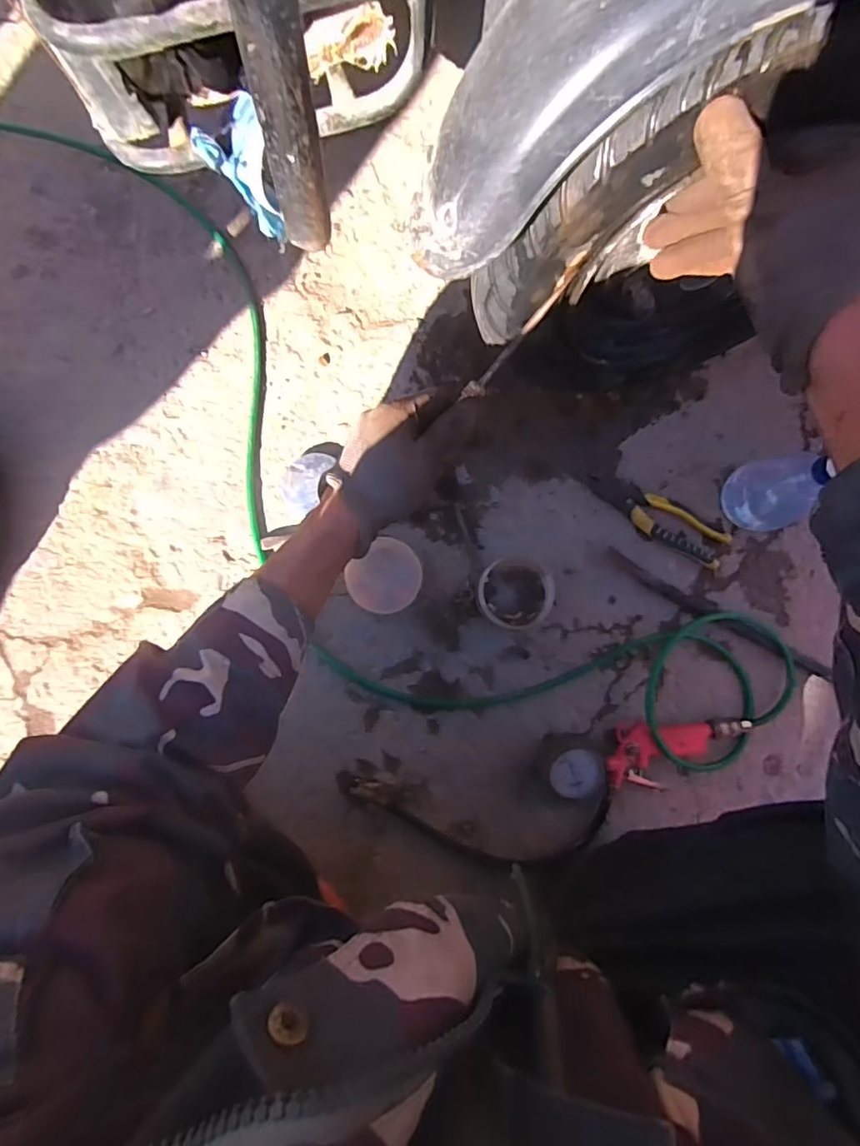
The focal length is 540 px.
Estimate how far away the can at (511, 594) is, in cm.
63.1
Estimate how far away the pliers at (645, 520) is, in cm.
66.2
